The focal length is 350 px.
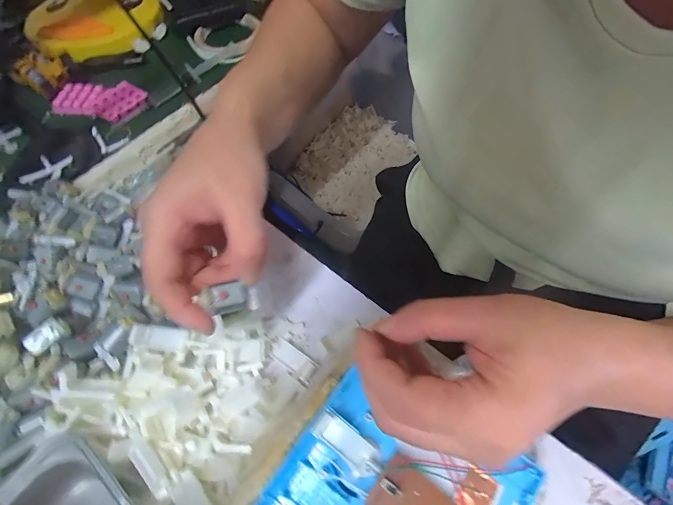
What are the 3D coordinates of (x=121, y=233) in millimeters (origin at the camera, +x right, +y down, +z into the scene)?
(-202, -18, 326)

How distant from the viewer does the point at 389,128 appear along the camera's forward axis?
1078 millimetres

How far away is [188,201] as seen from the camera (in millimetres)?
203

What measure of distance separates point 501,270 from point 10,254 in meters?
0.451

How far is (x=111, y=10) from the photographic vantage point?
0.507m

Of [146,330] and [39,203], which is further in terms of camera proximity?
[39,203]

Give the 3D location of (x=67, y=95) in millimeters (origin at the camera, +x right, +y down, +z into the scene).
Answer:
(-347, -202, 446)

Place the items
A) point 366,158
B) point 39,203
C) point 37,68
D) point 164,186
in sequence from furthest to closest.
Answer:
point 366,158, point 37,68, point 39,203, point 164,186

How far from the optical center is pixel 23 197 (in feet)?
1.177

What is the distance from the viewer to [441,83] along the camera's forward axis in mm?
234

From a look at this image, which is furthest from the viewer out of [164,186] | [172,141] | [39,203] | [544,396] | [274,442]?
[172,141]

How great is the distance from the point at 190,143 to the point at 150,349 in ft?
0.539

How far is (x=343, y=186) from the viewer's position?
998mm

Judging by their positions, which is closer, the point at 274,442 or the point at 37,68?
the point at 274,442

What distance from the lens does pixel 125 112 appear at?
43.0 cm

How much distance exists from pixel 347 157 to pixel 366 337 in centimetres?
93.6

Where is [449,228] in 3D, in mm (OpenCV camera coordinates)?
(124, -27, 381)

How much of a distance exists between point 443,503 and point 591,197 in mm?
204

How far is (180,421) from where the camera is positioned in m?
0.255

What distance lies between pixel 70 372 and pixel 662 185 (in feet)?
1.272

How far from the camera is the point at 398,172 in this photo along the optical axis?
1.731 feet

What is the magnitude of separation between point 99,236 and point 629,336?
0.393 metres
